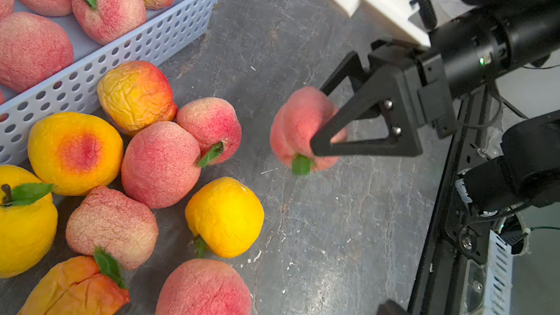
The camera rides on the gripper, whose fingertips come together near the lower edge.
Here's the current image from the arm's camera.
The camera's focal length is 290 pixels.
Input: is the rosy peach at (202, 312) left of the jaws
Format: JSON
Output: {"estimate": true}
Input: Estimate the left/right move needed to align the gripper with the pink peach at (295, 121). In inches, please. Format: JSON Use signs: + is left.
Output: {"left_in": -1.2}
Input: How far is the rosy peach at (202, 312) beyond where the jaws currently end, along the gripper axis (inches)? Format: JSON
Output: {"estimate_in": 2.7}
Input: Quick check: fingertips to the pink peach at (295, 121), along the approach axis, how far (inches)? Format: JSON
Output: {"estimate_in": 6.4}
